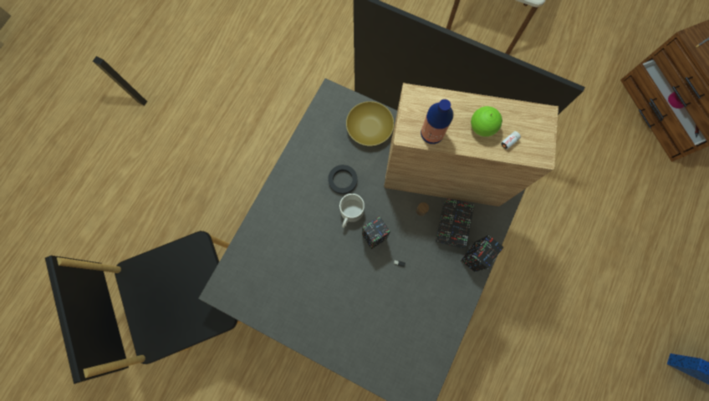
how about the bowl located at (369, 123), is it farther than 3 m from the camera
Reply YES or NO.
NO

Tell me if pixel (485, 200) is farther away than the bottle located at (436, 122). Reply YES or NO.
YES

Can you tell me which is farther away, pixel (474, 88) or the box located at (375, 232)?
pixel (474, 88)

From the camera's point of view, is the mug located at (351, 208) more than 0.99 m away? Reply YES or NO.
YES

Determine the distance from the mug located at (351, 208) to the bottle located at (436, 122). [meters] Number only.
0.63

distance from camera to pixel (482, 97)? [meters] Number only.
1.21

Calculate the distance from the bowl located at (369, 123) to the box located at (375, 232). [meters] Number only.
0.50

